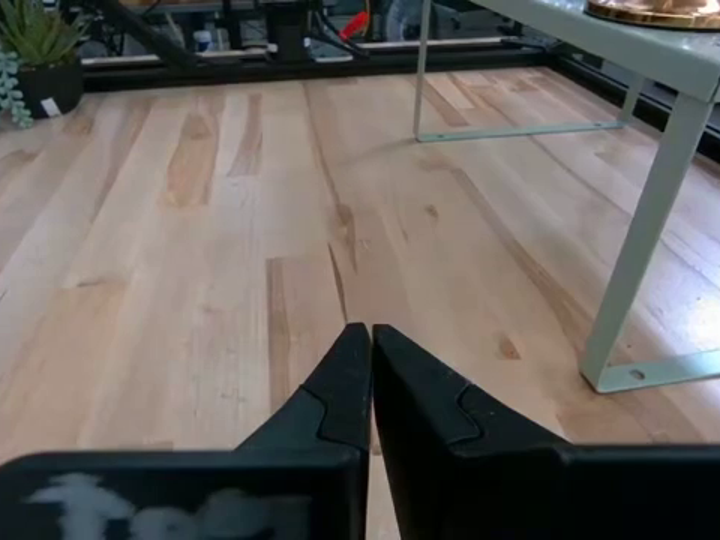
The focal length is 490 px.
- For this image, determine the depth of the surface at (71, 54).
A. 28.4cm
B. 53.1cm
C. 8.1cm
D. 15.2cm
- B
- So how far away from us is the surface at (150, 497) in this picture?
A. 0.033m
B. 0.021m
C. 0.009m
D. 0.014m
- A
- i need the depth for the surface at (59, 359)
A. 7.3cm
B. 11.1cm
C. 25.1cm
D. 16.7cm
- C
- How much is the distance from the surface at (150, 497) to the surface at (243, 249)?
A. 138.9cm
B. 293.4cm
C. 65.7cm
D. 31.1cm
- D
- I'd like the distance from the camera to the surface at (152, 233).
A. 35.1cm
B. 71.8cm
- A
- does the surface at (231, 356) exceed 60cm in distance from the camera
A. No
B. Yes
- A
